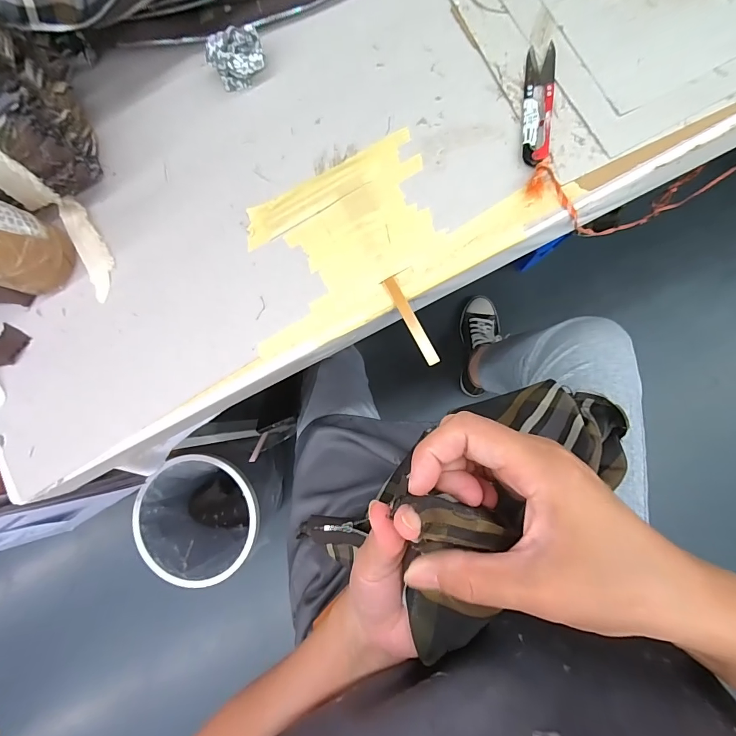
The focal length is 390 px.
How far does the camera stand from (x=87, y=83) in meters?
0.382

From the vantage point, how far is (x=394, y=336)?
1043 millimetres

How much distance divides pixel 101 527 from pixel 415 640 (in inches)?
52.09

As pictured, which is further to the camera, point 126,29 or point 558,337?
point 558,337

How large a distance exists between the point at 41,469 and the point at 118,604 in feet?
4.219

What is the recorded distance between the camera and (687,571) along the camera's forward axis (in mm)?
162

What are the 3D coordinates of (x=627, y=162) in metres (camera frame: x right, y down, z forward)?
(0.203, -0.160, 0.308)

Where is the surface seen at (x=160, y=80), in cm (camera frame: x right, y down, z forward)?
(-19.8, -27.4, 37.6)

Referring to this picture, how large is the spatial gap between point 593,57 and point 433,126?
13.6cm

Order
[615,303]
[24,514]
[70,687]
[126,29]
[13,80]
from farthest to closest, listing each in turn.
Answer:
1. [70,687]
2. [615,303]
3. [24,514]
4. [126,29]
5. [13,80]

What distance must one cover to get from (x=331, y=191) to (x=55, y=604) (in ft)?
4.933

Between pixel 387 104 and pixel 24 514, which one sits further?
pixel 24 514

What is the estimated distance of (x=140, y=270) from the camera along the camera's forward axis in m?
0.356

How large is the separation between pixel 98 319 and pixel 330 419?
1.030 ft

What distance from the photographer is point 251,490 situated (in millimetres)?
803

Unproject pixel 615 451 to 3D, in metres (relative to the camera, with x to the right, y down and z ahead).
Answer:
(0.165, 0.055, 0.263)

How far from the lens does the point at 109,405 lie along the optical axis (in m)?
0.349

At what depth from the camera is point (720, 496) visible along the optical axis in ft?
3.697

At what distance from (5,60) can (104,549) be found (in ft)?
4.373

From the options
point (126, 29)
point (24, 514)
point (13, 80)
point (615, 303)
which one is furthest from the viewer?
point (615, 303)

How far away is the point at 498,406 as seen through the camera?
0.304 m

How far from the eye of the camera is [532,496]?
0.167 metres

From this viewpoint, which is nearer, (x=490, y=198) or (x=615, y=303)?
(x=490, y=198)
